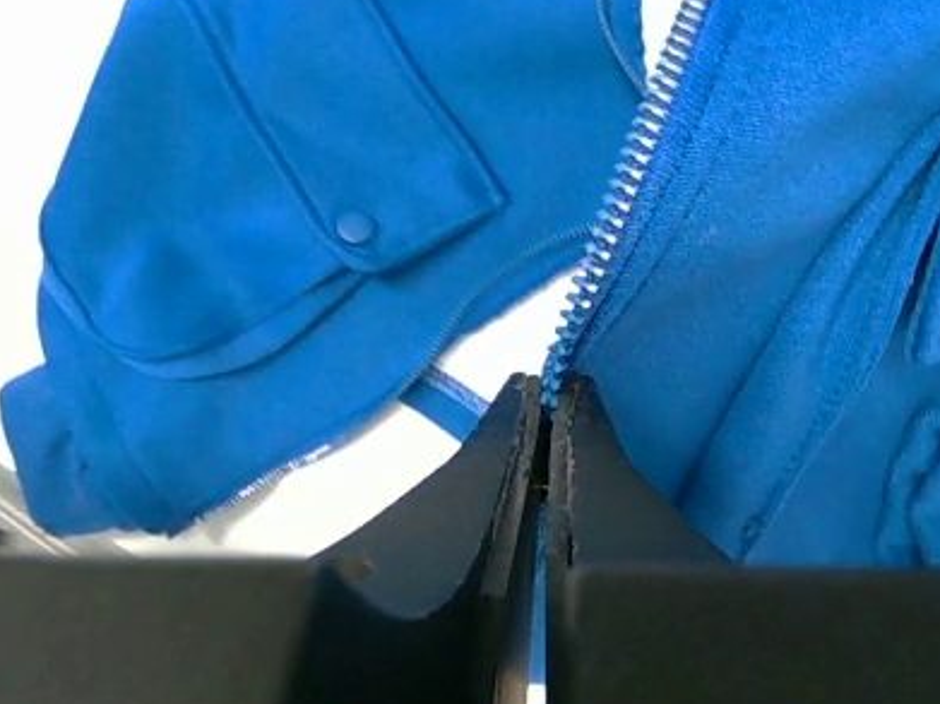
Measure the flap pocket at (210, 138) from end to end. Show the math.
True size ≈ 14.4 cm
Endpoints: (128, 4), (317, 311)
Size in pixels = √((317 − 128)² + (311 − 4)²) = 361 px
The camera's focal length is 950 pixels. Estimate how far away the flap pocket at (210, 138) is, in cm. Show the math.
Depth = focal length × true size ÷ size in pixels = 950 × 14.4 ÷ 361 = 37.9 cm
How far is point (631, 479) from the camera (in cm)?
9.8
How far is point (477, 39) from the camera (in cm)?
36.0
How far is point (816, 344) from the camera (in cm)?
17.9
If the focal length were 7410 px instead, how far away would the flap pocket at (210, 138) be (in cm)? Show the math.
Depth = focal length × true size ÷ size in pixels = 7410 × 14.4 ÷ 361 = 295.6 cm
